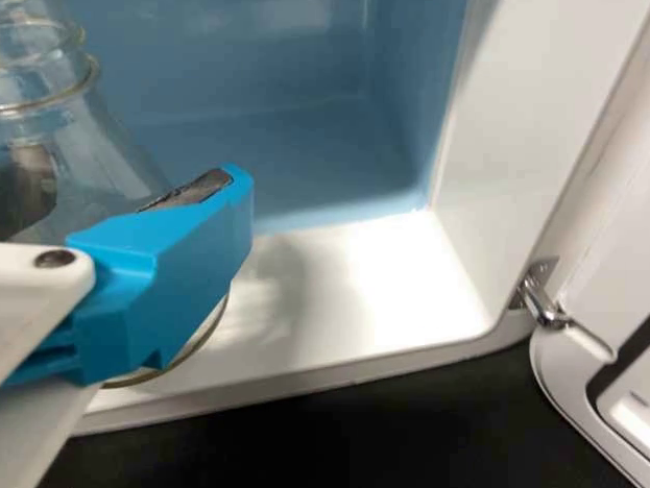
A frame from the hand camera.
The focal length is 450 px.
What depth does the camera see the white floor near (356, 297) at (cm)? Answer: 21.2 centimetres
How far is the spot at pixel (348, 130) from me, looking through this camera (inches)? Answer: 11.4 inches
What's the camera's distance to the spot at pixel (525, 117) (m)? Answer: 0.164 metres
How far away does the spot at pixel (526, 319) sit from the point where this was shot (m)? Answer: 0.211 metres
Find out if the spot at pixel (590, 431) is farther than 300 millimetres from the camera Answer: no
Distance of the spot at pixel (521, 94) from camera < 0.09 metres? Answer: no
